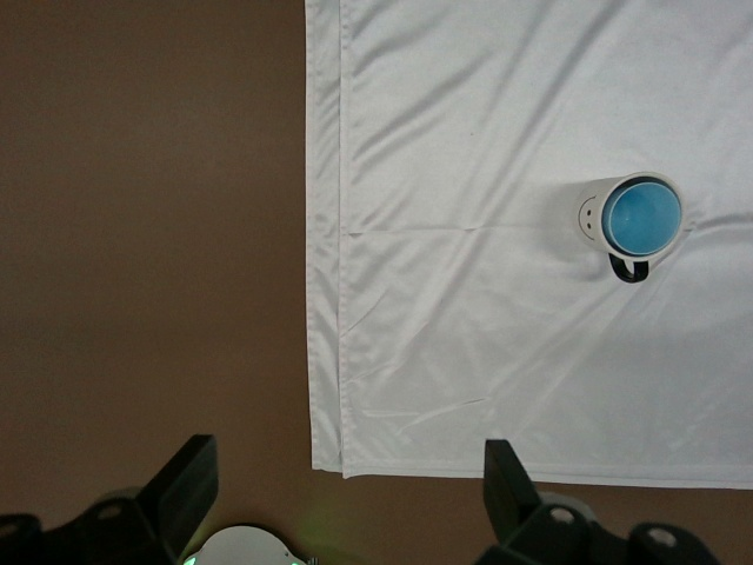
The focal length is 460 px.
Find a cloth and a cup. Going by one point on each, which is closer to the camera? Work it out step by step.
Cloth: at (468, 323), depth ~ 59.9 cm
Cup: at (628, 217), depth ~ 48.5 cm
Compare the depths: 48.5 < 59.9
Closer: cup
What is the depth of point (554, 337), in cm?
60.1
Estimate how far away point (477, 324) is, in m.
0.599
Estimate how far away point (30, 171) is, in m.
0.570
